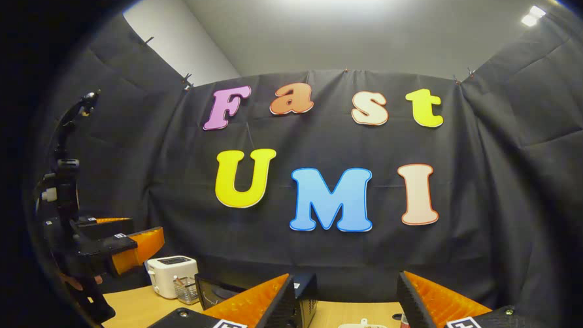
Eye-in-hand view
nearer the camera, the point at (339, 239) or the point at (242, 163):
The point at (339, 239)
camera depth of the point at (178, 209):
106.5 cm
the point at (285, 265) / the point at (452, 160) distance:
91.2 cm
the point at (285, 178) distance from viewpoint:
93.4 cm
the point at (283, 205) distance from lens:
89.3 cm
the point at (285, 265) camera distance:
78.7 cm
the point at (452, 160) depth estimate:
74.5 cm
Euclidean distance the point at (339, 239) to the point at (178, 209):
90.6 cm
